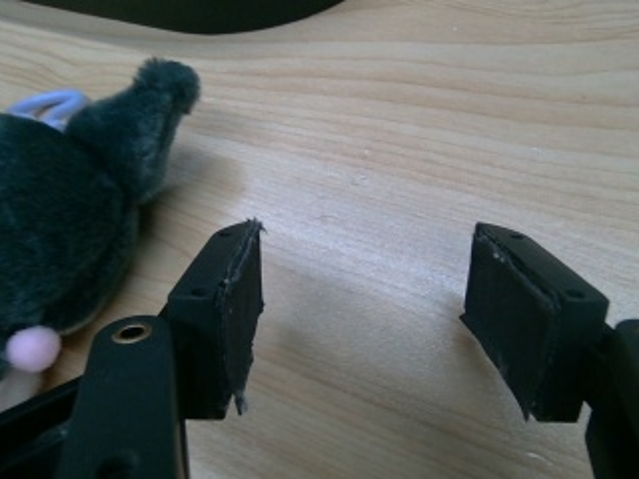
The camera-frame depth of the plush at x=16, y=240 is nine centimetres.
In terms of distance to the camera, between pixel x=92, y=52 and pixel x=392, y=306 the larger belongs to pixel x=92, y=52.
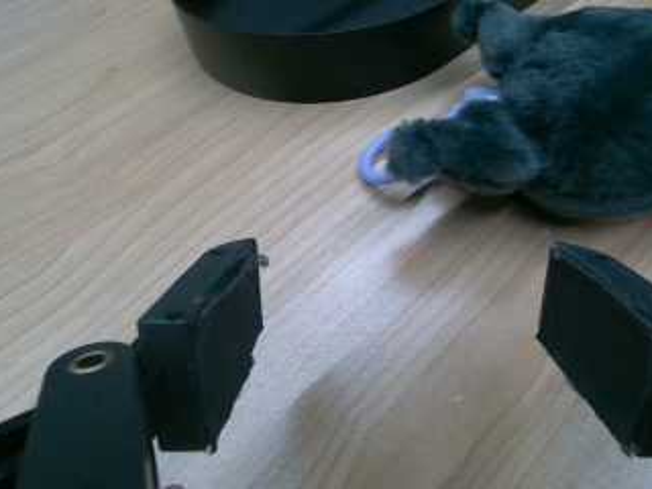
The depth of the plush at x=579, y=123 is eleven centimetres.
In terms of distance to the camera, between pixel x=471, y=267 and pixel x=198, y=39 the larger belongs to pixel x=198, y=39.
